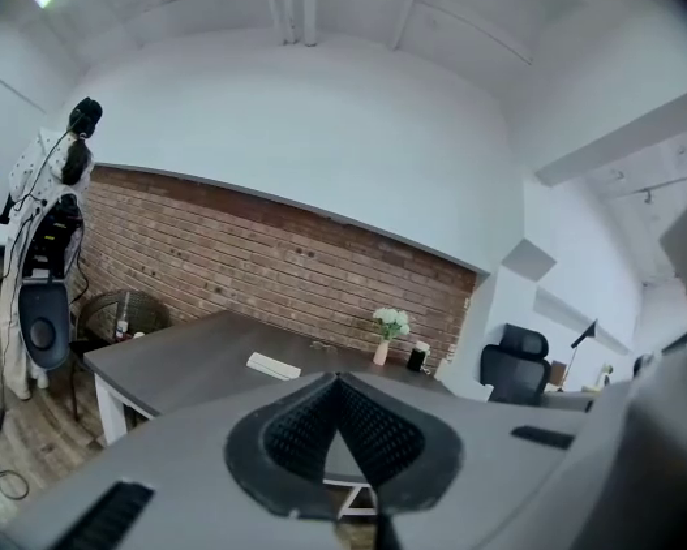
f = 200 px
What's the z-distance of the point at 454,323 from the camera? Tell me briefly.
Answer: I'd say 1165 millimetres.
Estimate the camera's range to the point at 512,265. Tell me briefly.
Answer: It's about 987 millimetres away.
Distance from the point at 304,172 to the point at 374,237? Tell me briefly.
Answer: That's roughly 530 millimetres.
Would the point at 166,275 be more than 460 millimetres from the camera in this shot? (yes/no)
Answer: yes
